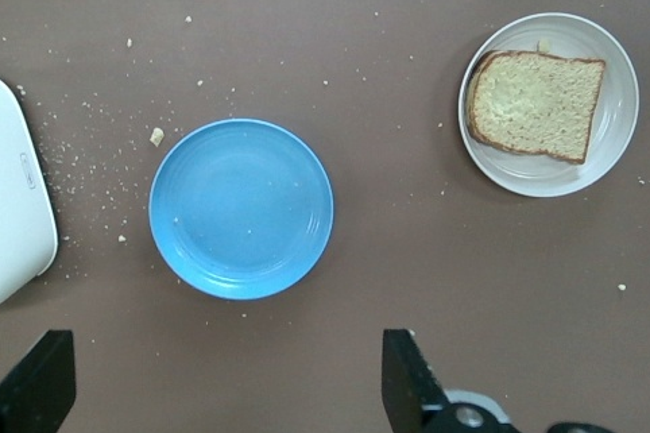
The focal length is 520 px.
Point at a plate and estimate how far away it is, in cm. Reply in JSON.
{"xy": [572, 35], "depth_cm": 56.1}
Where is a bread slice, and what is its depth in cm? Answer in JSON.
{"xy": [530, 100], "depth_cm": 55.9}
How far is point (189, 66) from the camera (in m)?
0.57
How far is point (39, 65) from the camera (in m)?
0.56
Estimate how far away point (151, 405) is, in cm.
60.4
